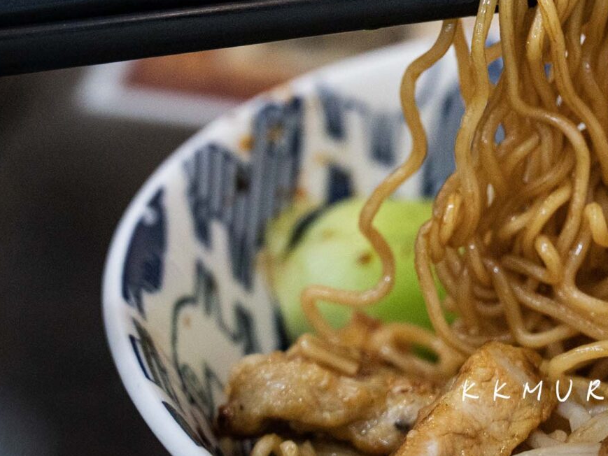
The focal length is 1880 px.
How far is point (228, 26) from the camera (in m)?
0.270
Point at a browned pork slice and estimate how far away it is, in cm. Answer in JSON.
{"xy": [324, 399], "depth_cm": 29.1}
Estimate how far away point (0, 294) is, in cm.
32.9
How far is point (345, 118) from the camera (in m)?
0.345
